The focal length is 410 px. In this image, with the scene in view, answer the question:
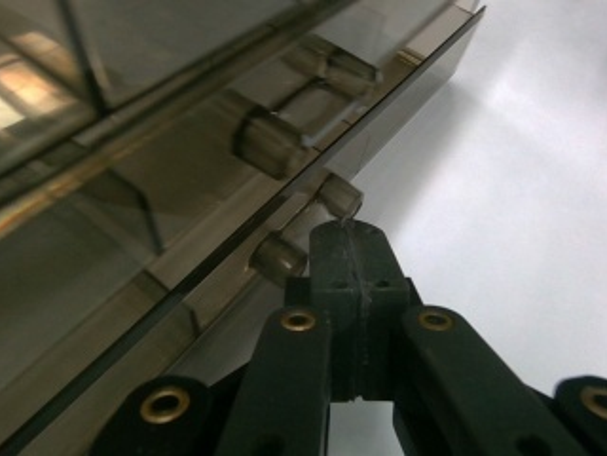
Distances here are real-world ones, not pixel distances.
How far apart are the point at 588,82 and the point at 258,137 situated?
197 millimetres

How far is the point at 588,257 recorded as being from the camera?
0.138 meters

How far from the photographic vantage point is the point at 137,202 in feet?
0.197

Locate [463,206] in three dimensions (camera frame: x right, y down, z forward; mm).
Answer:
(55, -7, 142)

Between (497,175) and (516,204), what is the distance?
0.013m

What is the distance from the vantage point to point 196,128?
6.2cm

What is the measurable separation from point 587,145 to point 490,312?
9.8 centimetres

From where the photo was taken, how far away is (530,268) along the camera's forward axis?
13.2 centimetres

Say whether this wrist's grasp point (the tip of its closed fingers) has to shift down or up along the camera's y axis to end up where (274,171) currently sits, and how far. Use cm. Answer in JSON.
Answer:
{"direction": "up", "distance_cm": 1.7}

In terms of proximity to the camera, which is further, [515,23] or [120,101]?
[515,23]

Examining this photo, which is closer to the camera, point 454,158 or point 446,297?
point 446,297

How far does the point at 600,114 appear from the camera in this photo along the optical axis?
182 mm

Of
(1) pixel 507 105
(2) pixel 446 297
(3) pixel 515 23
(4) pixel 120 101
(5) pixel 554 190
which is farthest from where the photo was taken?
(3) pixel 515 23

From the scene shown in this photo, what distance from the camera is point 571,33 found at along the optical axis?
217 millimetres

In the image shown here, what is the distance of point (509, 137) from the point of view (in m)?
0.165

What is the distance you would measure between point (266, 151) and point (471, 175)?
4.13 inches

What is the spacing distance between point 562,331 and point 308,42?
0.110 metres

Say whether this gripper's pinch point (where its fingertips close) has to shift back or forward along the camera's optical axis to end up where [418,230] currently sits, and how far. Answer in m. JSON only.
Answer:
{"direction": "forward", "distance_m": 0.020}

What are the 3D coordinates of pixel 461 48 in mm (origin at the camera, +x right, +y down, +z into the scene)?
(68, -77, 176)

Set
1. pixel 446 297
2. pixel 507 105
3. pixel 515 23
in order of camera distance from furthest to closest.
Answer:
pixel 515 23 > pixel 507 105 > pixel 446 297

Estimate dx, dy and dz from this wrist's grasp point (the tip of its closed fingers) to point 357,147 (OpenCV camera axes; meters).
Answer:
(0.007, -0.032, 0.011)

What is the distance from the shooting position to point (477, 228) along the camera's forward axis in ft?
0.450

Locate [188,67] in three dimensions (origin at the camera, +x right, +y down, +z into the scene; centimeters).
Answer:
(-1.5, -2.1, 5.4)

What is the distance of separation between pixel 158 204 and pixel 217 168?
1.3cm

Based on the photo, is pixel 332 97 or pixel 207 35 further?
pixel 332 97

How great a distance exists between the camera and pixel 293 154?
69 millimetres

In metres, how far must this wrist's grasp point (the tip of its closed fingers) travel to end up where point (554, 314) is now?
0.070
